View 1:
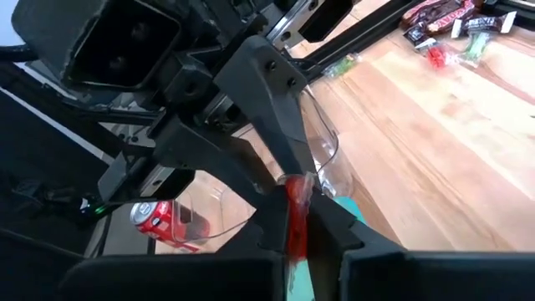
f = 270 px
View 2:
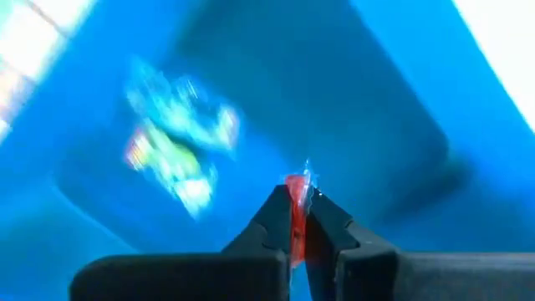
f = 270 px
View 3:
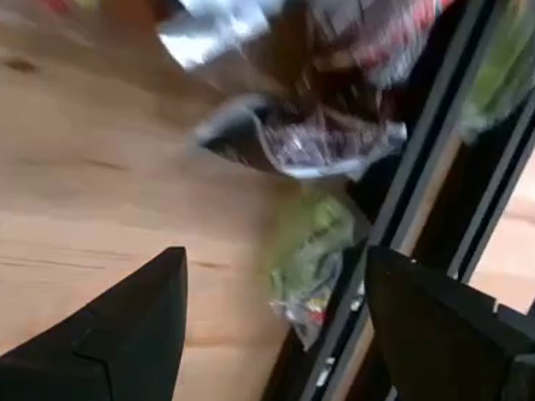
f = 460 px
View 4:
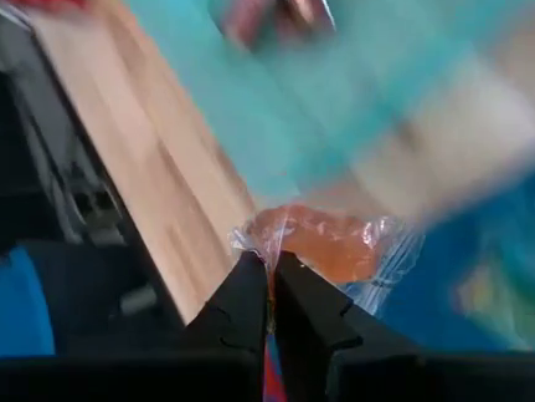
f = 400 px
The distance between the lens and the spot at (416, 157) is 24.1 cm.
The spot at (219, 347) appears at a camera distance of 6.0 cm.
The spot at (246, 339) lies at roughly 6.2 cm from the camera.
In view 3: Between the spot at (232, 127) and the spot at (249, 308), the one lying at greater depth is the spot at (249, 308).
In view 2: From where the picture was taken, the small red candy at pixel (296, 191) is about 9.9 cm away.
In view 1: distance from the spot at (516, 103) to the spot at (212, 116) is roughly 39.5 cm
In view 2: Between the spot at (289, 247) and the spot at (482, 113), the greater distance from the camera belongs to the spot at (482, 113).
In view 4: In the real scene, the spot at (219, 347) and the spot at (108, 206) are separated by 40.2 cm, point to point.
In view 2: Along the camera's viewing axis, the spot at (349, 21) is 14.5 cm out.
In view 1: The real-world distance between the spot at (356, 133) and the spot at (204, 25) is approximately 35.9 cm.
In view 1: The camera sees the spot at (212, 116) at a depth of 15.8 cm.
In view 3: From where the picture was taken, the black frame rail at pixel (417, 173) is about 18.0 cm away.
